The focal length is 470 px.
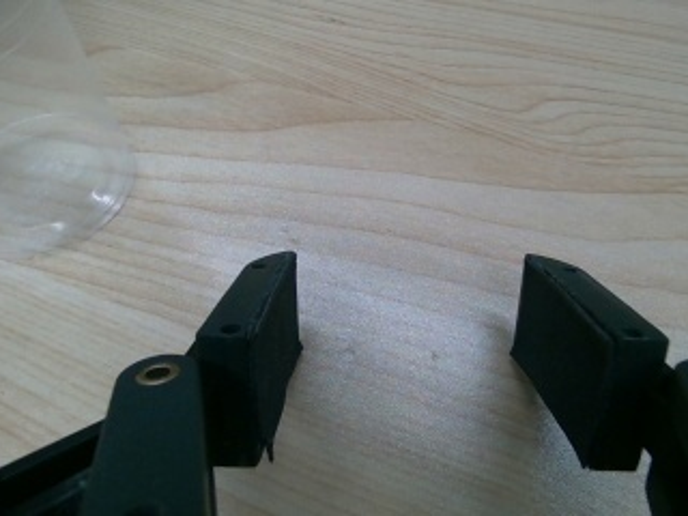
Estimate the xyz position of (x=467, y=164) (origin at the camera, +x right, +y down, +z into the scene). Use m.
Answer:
(0.037, -0.028, 0.137)

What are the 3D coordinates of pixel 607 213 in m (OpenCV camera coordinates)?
(0.074, -0.012, 0.126)

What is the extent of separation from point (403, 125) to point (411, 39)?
0.147 ft

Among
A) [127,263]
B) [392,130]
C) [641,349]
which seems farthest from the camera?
[392,130]

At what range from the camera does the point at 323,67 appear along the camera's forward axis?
16.2cm

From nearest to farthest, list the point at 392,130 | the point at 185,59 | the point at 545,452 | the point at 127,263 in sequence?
the point at 545,452 → the point at 127,263 → the point at 392,130 → the point at 185,59

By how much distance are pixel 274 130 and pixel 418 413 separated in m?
0.095

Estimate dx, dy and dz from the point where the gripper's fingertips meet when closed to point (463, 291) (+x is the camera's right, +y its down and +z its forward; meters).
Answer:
(0.015, 0.002, 0.004)

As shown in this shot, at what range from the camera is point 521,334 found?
9.8cm

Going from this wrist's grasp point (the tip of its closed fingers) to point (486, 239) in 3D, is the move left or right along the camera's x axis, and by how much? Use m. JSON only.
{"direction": "right", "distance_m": 0.023}

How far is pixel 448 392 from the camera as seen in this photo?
10.3cm

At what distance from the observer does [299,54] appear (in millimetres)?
166

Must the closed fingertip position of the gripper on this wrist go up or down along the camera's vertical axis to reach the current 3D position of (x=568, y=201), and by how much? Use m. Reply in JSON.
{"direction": "up", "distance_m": 0.023}

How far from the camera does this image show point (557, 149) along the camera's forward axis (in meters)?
0.139

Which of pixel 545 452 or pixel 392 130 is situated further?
pixel 392 130

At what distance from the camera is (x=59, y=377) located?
108mm

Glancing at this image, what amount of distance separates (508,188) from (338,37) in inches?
3.42

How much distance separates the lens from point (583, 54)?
0.533 feet

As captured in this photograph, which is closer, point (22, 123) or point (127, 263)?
point (127, 263)

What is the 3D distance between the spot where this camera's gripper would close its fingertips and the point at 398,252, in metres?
0.013

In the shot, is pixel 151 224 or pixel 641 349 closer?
pixel 641 349

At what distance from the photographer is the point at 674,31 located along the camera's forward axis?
0.553 feet

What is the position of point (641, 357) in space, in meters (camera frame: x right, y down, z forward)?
(0.041, 0.014, 0.062)

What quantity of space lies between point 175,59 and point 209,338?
0.445 ft

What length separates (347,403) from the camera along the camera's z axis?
0.337ft

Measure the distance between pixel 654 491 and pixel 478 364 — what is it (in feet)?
0.151

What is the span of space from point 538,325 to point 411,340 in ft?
0.111
